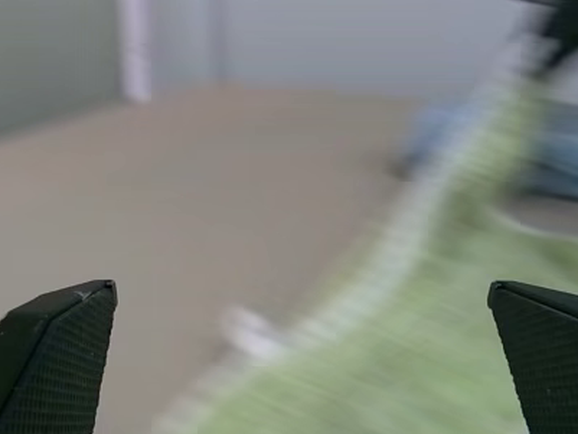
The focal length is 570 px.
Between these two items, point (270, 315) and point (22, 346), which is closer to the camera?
point (22, 346)

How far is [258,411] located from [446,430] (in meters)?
0.067

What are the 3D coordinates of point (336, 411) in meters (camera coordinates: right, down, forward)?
(0.018, 0.073, 0.209)

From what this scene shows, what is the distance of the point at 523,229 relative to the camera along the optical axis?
1.157 ft

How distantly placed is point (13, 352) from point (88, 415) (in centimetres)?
2.2

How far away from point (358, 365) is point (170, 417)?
7.9 centimetres

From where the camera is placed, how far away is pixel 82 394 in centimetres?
8.2

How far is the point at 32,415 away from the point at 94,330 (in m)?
0.027

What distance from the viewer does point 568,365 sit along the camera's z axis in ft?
0.268

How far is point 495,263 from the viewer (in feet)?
1.032

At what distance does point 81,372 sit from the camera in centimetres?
8.2

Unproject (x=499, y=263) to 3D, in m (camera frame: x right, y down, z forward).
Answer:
(0.113, 0.025, 0.315)

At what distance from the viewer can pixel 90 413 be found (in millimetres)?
85

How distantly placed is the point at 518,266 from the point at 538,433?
238 mm

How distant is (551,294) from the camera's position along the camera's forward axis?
9.3 cm

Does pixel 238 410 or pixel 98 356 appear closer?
pixel 98 356

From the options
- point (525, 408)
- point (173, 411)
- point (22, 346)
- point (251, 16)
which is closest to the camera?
point (22, 346)

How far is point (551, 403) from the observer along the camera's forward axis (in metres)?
0.086

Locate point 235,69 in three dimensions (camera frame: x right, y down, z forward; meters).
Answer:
(-0.084, -0.228, 0.897)

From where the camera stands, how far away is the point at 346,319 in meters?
0.265

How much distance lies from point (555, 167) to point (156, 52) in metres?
0.720

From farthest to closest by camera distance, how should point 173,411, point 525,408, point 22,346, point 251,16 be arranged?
point 251,16 → point 173,411 → point 525,408 → point 22,346

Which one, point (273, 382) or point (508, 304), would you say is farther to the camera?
point (273, 382)
